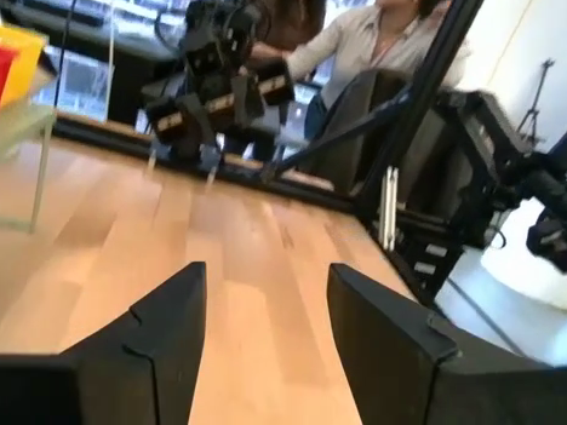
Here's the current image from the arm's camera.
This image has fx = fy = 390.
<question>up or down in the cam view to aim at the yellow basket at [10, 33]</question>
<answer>Up</answer>
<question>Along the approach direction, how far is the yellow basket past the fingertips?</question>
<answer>28.3 centimeters</answer>
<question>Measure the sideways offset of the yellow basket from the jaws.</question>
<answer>Left by 20.6 centimeters</answer>
